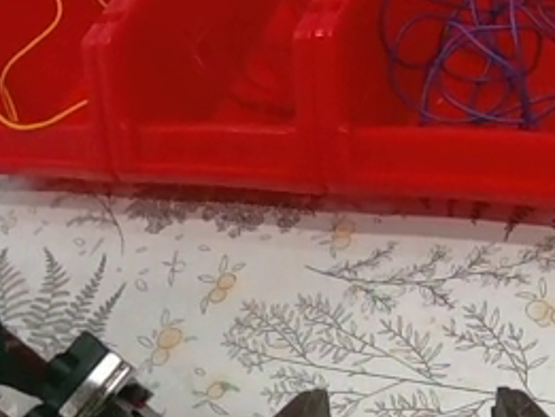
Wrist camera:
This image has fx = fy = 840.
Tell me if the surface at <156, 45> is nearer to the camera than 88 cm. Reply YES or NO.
YES.
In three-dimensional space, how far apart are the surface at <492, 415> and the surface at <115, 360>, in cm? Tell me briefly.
Straight-line distance, the surface at <492, 415> to the surface at <115, 360>: 14.2 cm.
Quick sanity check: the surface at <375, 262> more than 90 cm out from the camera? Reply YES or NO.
NO.
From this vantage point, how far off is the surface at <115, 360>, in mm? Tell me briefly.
The distance between the lens and the surface at <115, 360> is 200 mm.
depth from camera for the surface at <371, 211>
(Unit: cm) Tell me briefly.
The distance from the camera to the surface at <371, 211> is 39.0 cm.
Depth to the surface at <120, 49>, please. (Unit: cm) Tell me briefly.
The depth of the surface at <120, 49> is 42.1 cm.
